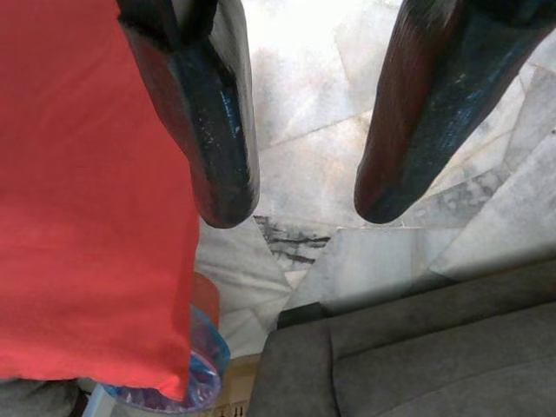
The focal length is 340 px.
[request] is pixel (310, 40) further away than 400 millimeters from cam
Return a boolean.
[reply] True
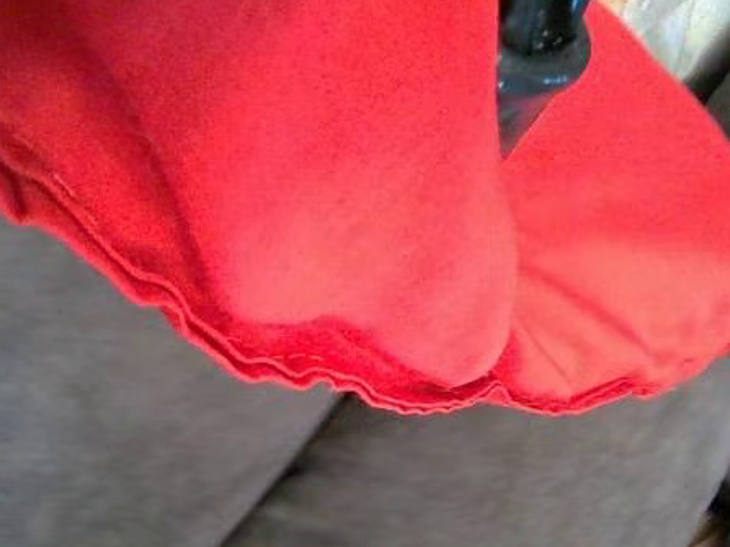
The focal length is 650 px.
[request] is pixel (660, 544) further away than 300 millimeters from cam
Return a boolean.
[reply] True
